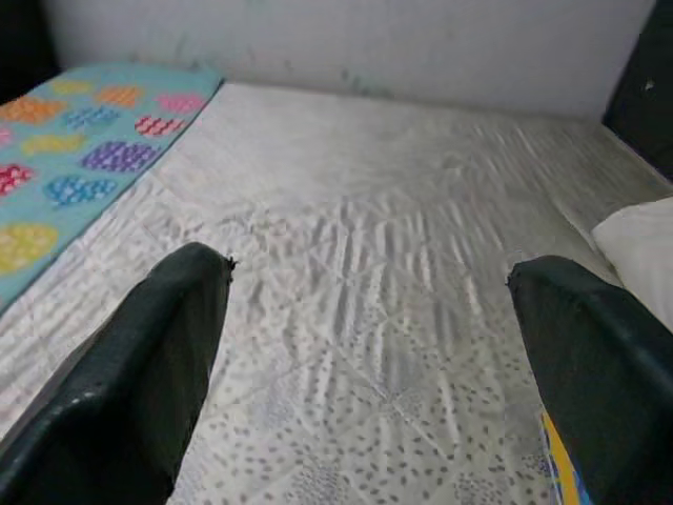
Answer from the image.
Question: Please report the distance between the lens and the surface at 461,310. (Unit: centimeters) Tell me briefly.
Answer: About 62.4 centimeters from the camera.

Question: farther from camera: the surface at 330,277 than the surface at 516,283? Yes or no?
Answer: Yes.

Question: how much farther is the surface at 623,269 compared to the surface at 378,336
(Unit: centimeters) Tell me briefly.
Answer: Just about 12.7 centimeters.

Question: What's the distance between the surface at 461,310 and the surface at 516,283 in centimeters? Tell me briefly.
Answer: 54.2 centimeters or so.

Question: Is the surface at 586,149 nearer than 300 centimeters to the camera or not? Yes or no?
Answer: Yes.

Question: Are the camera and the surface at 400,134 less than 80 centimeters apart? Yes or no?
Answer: No.

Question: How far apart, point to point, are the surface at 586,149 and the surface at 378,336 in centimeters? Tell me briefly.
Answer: Approximately 92.7 centimeters.

